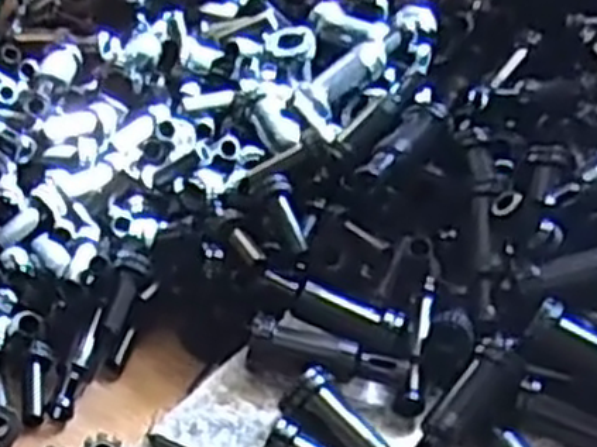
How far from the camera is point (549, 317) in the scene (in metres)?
0.45

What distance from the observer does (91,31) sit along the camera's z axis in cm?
55.3

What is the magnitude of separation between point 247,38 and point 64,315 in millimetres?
184

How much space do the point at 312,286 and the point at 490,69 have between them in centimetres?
18.7

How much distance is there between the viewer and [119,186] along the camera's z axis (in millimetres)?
481

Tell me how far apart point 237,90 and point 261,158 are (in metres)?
0.05

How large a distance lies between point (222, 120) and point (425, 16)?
0.12 m

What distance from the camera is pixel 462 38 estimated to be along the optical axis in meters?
0.59

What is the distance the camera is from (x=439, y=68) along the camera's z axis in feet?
1.93

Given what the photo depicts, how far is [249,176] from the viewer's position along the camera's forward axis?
479mm

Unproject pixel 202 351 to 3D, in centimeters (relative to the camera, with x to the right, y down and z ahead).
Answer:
(-4.6, 6.2, 48.6)

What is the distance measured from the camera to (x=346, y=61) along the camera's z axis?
0.54 meters

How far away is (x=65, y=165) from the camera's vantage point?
0.48 m

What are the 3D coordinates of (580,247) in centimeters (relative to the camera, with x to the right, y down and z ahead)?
(11.9, 1.2, 47.6)

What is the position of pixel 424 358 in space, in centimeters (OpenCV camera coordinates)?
(5.3, 5.9, 45.2)

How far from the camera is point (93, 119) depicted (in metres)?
0.50
